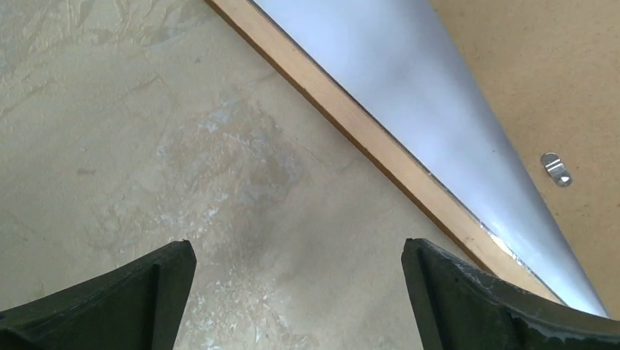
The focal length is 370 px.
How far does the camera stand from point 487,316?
81 millimetres

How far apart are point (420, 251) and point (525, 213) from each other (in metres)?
0.140

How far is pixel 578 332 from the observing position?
0.055 m

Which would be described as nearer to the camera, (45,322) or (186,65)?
(45,322)

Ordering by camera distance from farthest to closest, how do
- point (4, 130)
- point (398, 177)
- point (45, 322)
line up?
point (4, 130), point (398, 177), point (45, 322)

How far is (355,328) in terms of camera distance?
0.233 meters

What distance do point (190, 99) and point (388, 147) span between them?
0.134m

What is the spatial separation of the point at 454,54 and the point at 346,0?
0.081m

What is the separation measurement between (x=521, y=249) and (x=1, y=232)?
34.1 cm

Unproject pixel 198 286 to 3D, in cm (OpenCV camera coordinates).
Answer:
(-7.2, 7.3, 23.8)

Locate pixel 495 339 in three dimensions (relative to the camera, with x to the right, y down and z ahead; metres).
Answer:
(0.040, 0.035, 0.077)

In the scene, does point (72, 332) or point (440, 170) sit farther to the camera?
point (440, 170)

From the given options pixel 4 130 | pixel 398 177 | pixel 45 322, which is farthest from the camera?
pixel 4 130

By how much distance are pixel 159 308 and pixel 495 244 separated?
0.201 meters

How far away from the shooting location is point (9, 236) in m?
0.244

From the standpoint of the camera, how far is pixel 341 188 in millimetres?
240

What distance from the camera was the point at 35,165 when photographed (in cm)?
24.7

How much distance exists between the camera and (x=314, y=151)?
0.795 feet

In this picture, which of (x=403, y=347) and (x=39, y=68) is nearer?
(x=403, y=347)

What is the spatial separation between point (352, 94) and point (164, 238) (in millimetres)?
154

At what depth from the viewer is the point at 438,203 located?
226 mm

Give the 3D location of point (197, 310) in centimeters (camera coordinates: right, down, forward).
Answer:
(-7.2, 8.7, 23.6)

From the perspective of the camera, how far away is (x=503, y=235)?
234 mm
